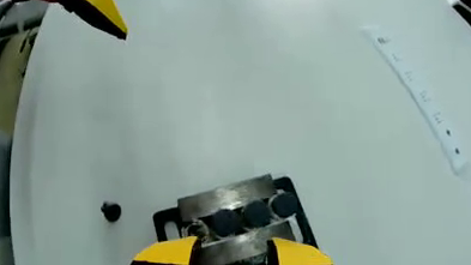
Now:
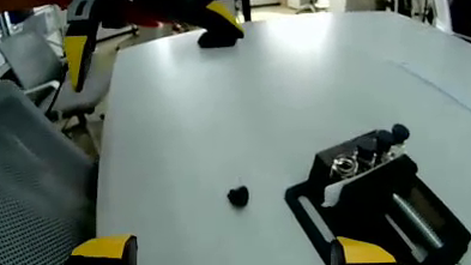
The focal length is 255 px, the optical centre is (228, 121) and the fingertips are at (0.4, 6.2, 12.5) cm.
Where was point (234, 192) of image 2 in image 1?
[107, 207]
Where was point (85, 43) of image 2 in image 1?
out of view
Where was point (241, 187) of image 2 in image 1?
[113, 204]
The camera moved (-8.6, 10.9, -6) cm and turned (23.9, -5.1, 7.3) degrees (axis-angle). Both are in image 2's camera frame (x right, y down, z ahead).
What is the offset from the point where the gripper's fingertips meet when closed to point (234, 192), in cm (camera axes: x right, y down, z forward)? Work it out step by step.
Match in image 1: (107, 207)
Lens distortion: too large to triangulate
Depth ≈ 22.1 cm
Right of the camera ≈ 0.6 cm
Down from the camera ≈ 6.3 cm
From the fingertips = (right, down, depth) − fingertips = (0.6, 6.3, 22.1) − (0.4, 6.2, 12.5) = (0.2, 0.1, 9.6) cm
Between the fingers? no
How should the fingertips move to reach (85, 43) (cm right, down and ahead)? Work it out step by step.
Match in image 1: out of view, so can't triangulate
Depth ≈ 19.9 cm
Right of the camera ≈ -13.0 cm
Down from the camera ≈ -7.1 cm
From the fingertips = (right, down, depth) − fingertips = (-13.0, -7.1, 19.9) − (0.4, 6.2, 12.5) = (-13.4, -13.3, 7.4) cm
Between the fingers? no
